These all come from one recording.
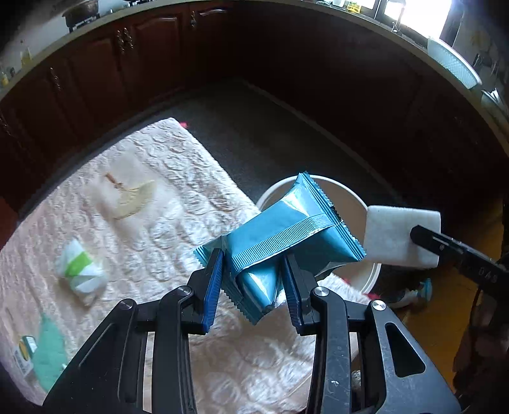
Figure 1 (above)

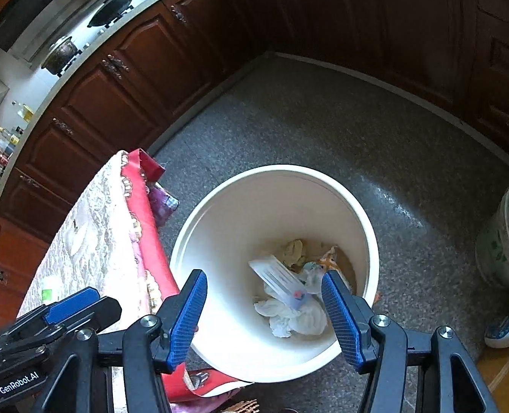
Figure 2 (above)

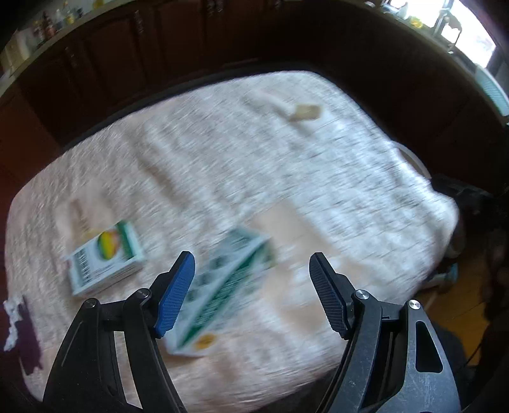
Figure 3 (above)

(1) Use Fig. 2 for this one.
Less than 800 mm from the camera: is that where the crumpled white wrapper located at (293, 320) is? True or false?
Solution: True.
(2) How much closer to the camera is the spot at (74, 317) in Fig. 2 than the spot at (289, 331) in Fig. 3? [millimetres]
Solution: 56 mm.
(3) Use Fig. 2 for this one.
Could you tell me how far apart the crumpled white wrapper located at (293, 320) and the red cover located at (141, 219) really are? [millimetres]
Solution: Roughly 327 mm.
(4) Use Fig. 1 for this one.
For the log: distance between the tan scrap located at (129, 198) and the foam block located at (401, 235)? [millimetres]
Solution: Roughly 323 mm.
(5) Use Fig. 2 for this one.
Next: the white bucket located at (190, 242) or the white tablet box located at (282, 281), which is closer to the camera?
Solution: The white bucket.
